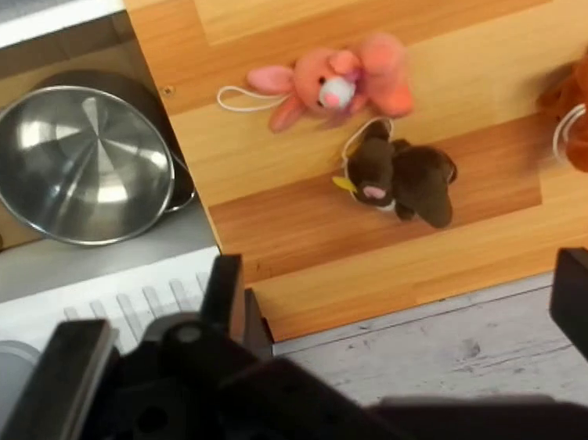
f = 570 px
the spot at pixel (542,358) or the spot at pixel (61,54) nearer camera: The spot at pixel (542,358).
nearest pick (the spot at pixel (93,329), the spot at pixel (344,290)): The spot at pixel (93,329).
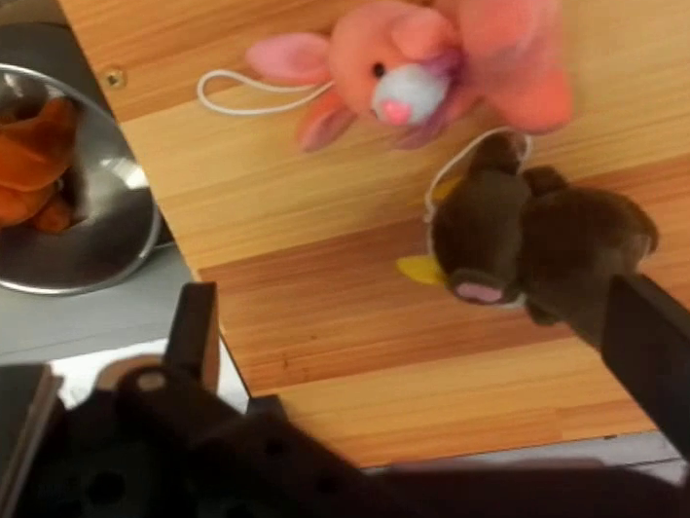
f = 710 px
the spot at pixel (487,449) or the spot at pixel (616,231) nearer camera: The spot at pixel (616,231).
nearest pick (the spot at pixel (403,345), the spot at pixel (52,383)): The spot at pixel (52,383).
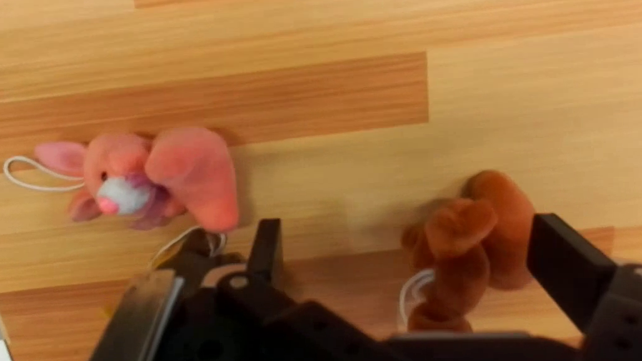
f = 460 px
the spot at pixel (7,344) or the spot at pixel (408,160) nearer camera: The spot at pixel (408,160).
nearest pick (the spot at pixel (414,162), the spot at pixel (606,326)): The spot at pixel (606,326).
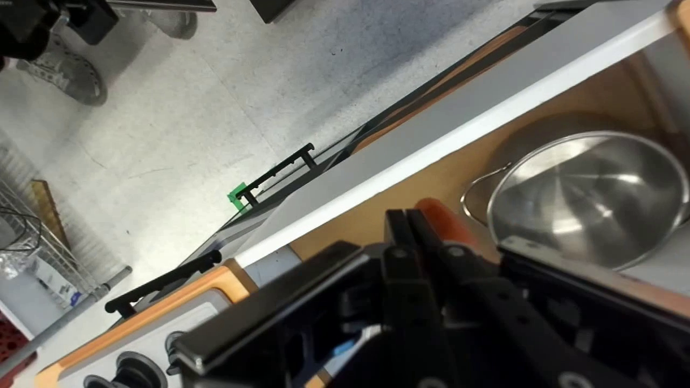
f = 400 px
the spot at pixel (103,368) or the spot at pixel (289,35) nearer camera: The spot at pixel (103,368).
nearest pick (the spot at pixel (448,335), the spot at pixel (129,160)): The spot at pixel (448,335).
